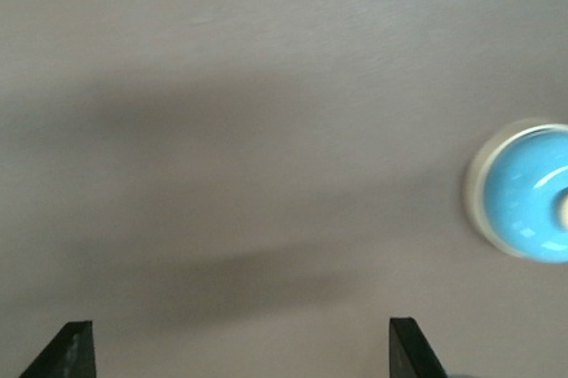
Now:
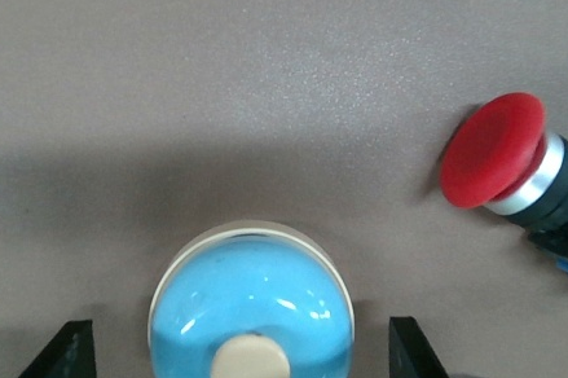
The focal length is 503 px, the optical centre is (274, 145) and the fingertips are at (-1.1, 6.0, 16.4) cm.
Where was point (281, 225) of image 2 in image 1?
[557, 123]
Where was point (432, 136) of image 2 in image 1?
out of view
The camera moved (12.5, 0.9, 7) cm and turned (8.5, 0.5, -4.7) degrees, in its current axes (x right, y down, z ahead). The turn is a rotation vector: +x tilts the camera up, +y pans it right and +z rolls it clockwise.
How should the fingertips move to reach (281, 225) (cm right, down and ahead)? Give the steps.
In image 1: (557, 123)
Lens distortion: small
Corrected for the turn = (557, 123) rotated by (-8.5, -0.5, 4.7) degrees = (551, 221)
Parallax in x = 551 - 281 = 270 px
Pixels from centre = 551 - 274 = 277 px
Depth = (focal length · move right - pixels from centre · move ahead) / parallax = (503 · 12.5 - 277 · 7) / 270 = (6287.5 - 1939) / 270 = 4348.5 / 270 = 16.1 cm
Right of the camera = (x - centre x) · depth / focal length = (281 - 274) · 16.1 / 503 = 0.2 cm
Down from the camera = (y - centre y) · depth / focal length = (225 - 145) · 16.1 / 503 = 2.6 cm
From the fingertips = (right, down, depth) - fingertips = (0.2, 2.6, 16.1) - (-1.1, 6.0, 16.4) = (1.3, -3.4, -0.3) cm
Between the fingers? no
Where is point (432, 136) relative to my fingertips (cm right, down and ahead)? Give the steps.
In image 1: out of view, so can't triangulate
Depth by eye ≈ 16.0 cm
Right of the camera = (x - centre x) · depth / focal length = (432 - 274) · 16.0 / 503 = 5.0 cm
Down from the camera = (y - centre y) · depth / focal length = (136 - 145) · 16.0 / 503 = -0.3 cm
From the fingertips = (right, down, depth) - fingertips = (5.0, -0.3, 16.0) - (-1.1, 6.0, 16.4) = (6.1, -6.3, -0.4) cm
Between the fingers? no
